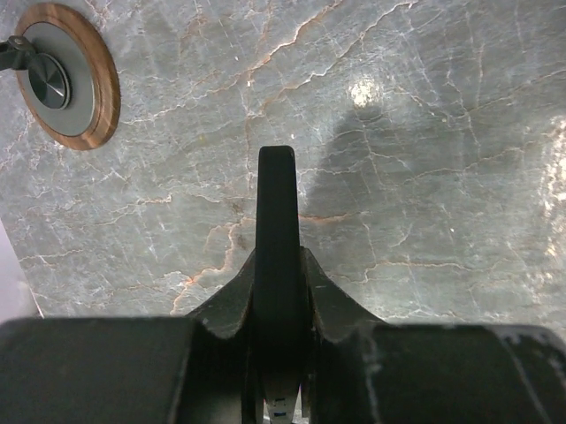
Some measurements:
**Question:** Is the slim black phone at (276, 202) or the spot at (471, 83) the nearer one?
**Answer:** The slim black phone at (276, 202), it seems.

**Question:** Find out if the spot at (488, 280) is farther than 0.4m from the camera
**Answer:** No

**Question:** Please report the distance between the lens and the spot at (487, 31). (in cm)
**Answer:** It's 13.8cm away.

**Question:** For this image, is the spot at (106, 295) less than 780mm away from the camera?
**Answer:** Yes

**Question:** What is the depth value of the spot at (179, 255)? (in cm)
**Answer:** Around 25.9cm.

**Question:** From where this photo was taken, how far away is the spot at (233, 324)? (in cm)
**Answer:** The spot at (233, 324) sits about 7.3cm away.

